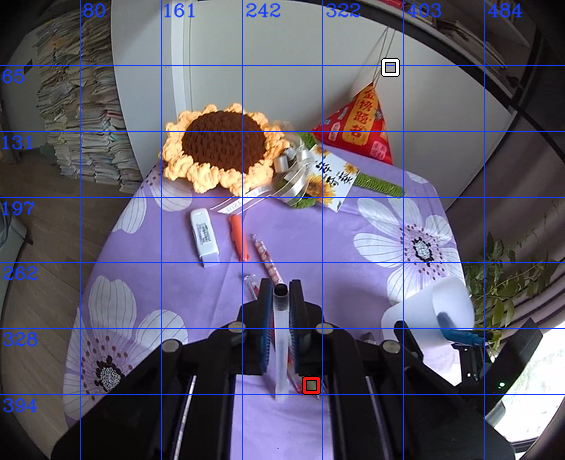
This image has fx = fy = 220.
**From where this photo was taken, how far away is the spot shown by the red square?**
17.6cm

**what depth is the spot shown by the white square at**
38.5cm

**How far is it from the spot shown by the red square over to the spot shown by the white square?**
65.4cm

